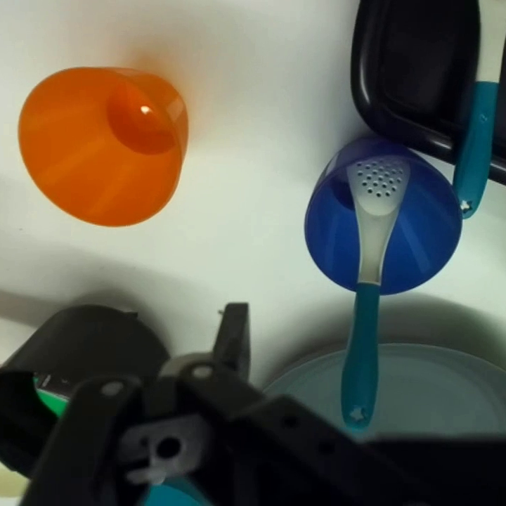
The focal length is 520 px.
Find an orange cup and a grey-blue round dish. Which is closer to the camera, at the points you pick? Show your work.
Orange cup: at (102, 147), depth ≈ 30.6 cm
Grey-blue round dish: at (461, 393), depth ≈ 39.9 cm
Compare the depths: 30.6 < 39.9
Closer: orange cup
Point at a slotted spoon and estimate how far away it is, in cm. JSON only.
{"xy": [366, 337], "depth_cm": 25.3}
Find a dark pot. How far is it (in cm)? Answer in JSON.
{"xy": [95, 344], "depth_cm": 33.7}
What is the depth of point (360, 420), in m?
0.249
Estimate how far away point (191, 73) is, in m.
0.303
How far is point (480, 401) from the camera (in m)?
0.400
